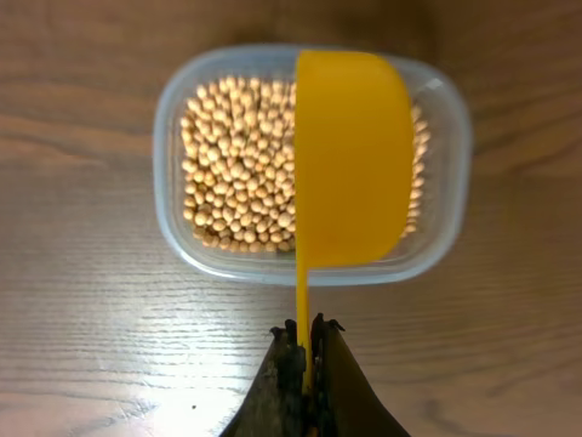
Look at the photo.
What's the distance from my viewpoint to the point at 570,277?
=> From the lens, the point at 570,277 is about 0.299 m away.
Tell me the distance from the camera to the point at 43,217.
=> The z-distance from the camera to the point at 43,217 is 0.267 m.
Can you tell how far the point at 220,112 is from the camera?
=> The estimated depth of the point at 220,112 from the camera is 0.207 m.
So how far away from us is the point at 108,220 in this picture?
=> The distance between the lens and the point at 108,220 is 0.270 m.
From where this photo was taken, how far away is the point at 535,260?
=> By my estimate, the point at 535,260 is 0.295 m from the camera.
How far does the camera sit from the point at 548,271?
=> In this image, the depth of the point at 548,271 is roughly 0.297 m.
